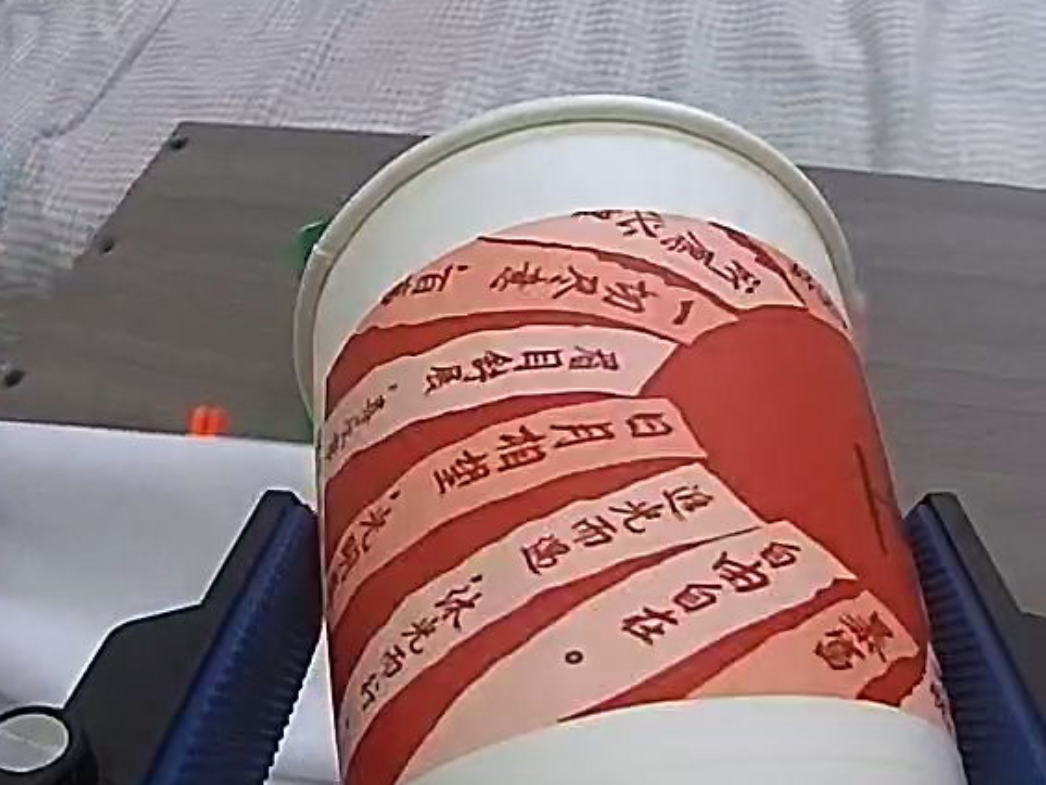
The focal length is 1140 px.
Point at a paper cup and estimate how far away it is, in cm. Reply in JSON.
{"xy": [637, 680], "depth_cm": 7.9}
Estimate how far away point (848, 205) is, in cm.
30.7
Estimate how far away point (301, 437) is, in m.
0.28
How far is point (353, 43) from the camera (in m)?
0.57
